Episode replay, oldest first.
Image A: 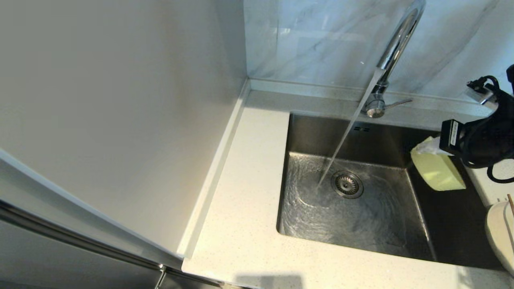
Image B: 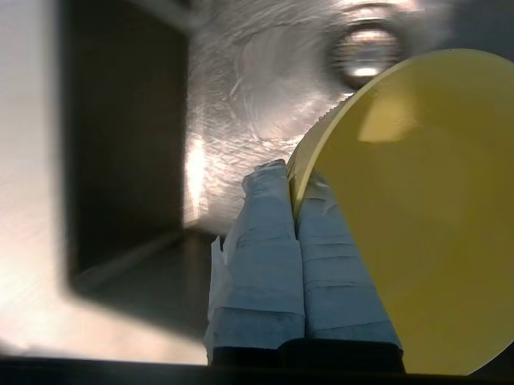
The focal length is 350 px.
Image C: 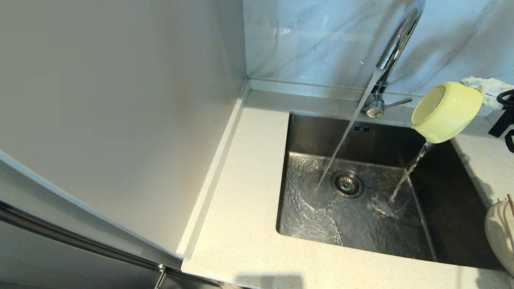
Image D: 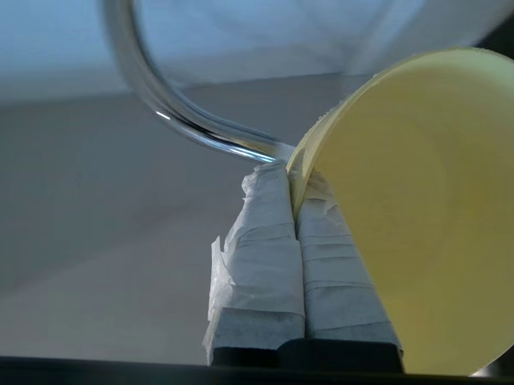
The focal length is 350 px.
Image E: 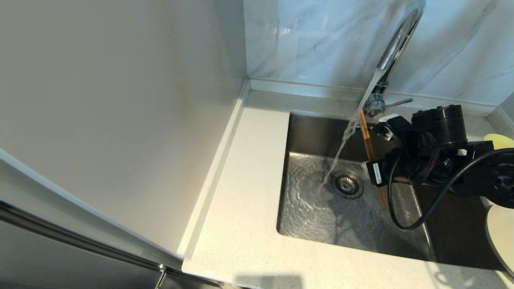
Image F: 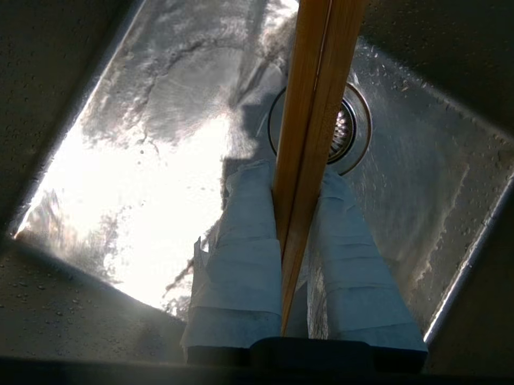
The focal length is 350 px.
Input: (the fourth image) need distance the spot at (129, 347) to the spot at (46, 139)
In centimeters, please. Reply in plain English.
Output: They're about 35.6 centimetres apart.
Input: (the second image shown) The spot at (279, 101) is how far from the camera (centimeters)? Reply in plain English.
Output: Around 46.8 centimetres.
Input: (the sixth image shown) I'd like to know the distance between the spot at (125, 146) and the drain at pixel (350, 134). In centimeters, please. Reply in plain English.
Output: Estimated: 25.2 centimetres.
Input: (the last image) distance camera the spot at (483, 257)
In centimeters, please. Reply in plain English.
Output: Estimated at 39.9 centimetres.
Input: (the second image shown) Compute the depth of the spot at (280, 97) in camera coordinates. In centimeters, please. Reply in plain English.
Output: Depth: 46.6 centimetres.
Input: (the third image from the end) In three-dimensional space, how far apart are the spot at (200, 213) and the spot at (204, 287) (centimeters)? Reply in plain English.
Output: 11.8 centimetres
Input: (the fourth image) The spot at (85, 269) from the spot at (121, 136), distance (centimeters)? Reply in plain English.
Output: About 22.0 centimetres apart.
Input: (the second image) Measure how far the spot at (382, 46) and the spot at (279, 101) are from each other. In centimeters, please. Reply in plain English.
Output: roughly 14.3 centimetres
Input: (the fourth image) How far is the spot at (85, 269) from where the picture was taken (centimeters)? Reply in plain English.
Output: I'd estimate 53.0 centimetres.
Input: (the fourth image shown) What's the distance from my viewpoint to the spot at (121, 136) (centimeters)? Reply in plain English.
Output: It's about 56.4 centimetres away.
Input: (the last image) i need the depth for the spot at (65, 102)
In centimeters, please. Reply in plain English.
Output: About 34.5 centimetres from the camera.
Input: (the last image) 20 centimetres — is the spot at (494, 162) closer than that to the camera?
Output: no
